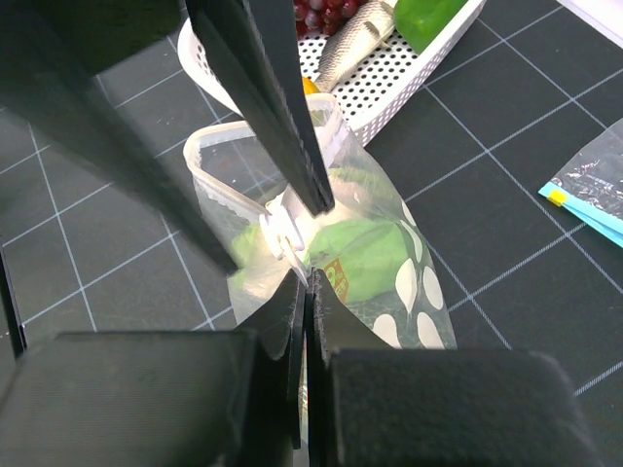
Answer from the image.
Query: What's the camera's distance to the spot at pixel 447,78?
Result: 42.2 centimeters.
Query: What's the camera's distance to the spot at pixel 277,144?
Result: 11.4 centimeters.
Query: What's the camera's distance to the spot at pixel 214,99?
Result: 46.3 centimeters.
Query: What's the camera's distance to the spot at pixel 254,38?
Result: 8.8 centimeters.
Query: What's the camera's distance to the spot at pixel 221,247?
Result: 10.8 centimeters.
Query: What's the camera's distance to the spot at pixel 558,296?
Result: 32.6 centimeters.
